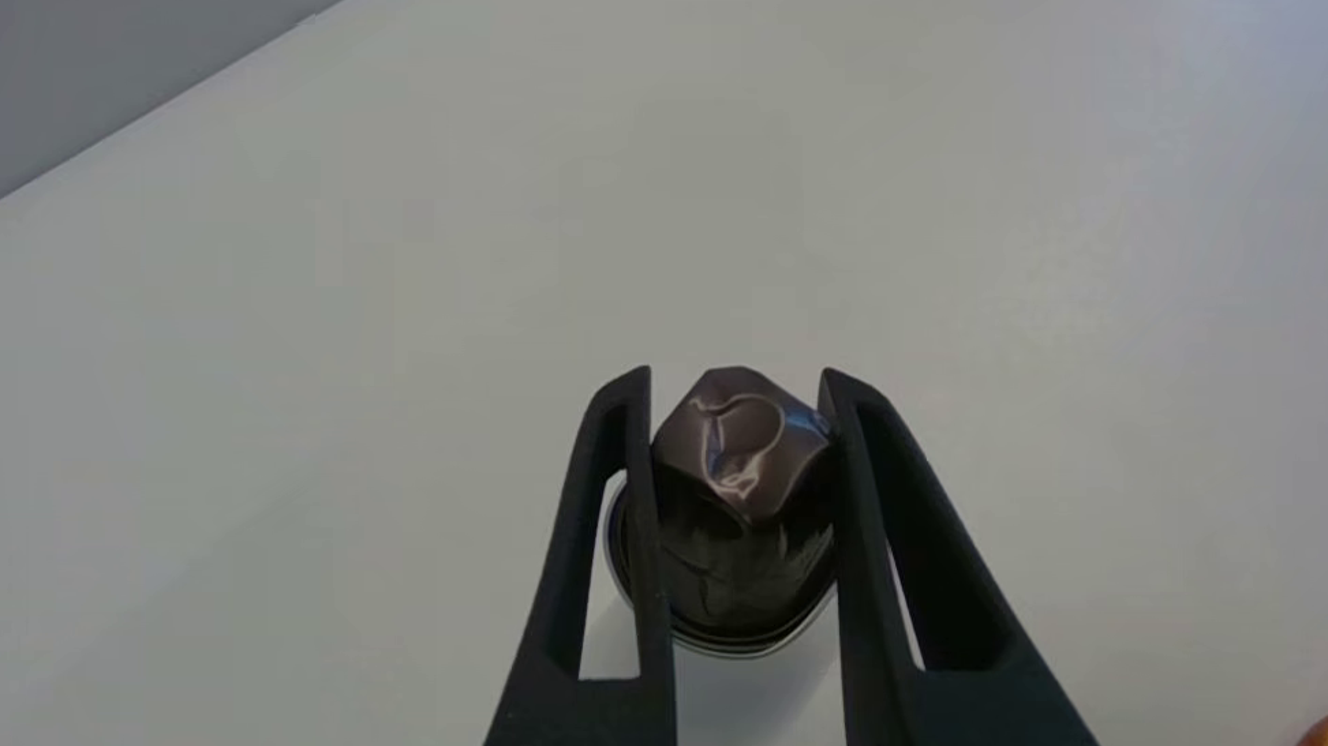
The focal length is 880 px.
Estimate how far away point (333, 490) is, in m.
0.176
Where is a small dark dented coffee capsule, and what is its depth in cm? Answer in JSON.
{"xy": [740, 443], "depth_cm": 10.8}
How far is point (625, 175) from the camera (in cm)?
23.1
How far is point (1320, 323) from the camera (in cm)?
18.8
